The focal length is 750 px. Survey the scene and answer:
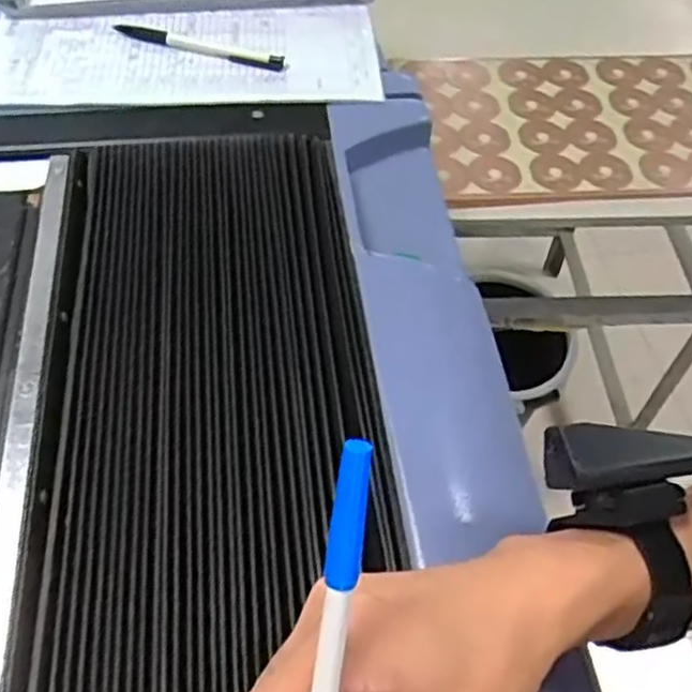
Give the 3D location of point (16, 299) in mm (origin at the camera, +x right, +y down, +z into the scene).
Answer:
(-189, -27, 432)

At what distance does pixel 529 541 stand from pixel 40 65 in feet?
1.558

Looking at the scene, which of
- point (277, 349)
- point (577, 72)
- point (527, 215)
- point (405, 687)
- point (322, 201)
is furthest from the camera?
point (577, 72)

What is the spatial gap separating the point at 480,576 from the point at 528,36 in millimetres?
1103

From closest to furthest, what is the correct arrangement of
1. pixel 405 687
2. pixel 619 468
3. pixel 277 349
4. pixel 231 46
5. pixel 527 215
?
pixel 405 687 → pixel 619 468 → pixel 277 349 → pixel 231 46 → pixel 527 215

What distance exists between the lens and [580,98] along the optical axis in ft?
2.881

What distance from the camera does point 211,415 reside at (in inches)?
15.49

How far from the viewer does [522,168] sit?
2.665 ft

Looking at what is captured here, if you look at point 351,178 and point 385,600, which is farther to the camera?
point 351,178

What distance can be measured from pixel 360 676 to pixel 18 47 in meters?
0.510

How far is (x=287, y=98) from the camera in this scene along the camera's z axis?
0.527m

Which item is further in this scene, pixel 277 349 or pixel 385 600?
pixel 277 349

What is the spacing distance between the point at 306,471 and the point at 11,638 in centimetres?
14.5

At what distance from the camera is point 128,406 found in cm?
39.9

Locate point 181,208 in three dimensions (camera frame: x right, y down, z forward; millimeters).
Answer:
(-104, -88, 472)

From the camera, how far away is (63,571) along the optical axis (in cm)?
35.4

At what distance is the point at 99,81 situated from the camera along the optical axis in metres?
0.539

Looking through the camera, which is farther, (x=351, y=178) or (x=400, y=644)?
(x=351, y=178)

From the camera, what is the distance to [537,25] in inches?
45.67

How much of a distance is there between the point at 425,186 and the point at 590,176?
1.172ft

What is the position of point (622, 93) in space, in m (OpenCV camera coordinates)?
(0.337, -0.307, 0.888)

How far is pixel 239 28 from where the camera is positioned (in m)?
0.578

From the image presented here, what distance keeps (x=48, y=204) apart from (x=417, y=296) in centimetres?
24.2
